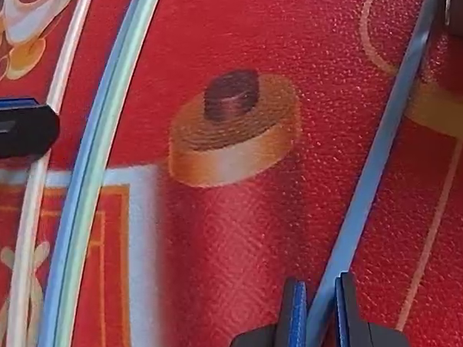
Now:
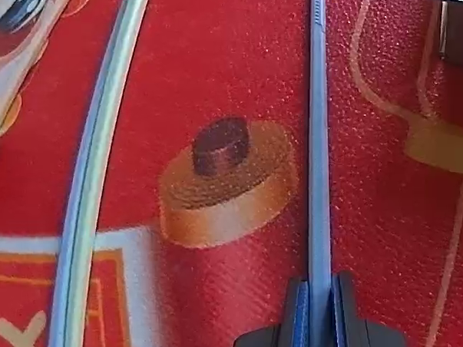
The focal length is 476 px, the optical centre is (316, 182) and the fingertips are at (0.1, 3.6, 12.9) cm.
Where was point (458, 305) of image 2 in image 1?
[441, 260]
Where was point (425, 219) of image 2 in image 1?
[417, 176]
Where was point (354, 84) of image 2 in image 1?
[362, 47]
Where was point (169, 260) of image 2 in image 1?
[172, 197]
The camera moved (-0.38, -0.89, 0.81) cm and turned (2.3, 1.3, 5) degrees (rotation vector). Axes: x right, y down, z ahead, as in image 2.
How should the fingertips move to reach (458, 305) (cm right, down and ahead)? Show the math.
Same point in image 1: (441, 260)
Lens distortion: too large to triangulate
Depth by eye ≈ 12.0 cm
Right of the camera ≈ 3.8 cm
Down from the camera ≈ 3.3 cm
Offset = (right, down, depth) - fingertips = (3.8, 3.3, 12.0) - (0.1, 3.6, 12.9) = (3.7, -0.3, -0.9) cm
If I closed now, would that point be between the fingertips? maybe
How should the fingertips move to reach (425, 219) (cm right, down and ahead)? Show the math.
Same point in image 1: (417, 176)
Lens distortion: small
Corrected for the turn = (417, 176) rotated by (-2.3, -1.3, -5) degrees = (406, 187)
Shift in y = 187 - 219 = -32 px
Pixels from centre = 187 - 182 = 5 px
Depth = (focal length * move down - pixels from centre * move ahead) / shift = (476 * (-0.89) - 5 * 0.81) / (-32) = (-423.64 - 4.05) / (-32) = -427.69 / (-32) = 13.4 cm
Right of the camera = (x - centre x) * depth / focal length = (425 - 316) * 13.4 / 476 = 3.1 cm
Down from the camera = (y - centre y) * depth / focal length = (219 - 182) * 13.4 / 476 = 1.0 cm
Offset = (right, down, depth) - fingertips = (3.1, 1.0, 13.4) - (0.1, 3.6, 12.9) = (3.0, -2.6, 0.5) cm
If I closed now, would that point be between the fingertips? no
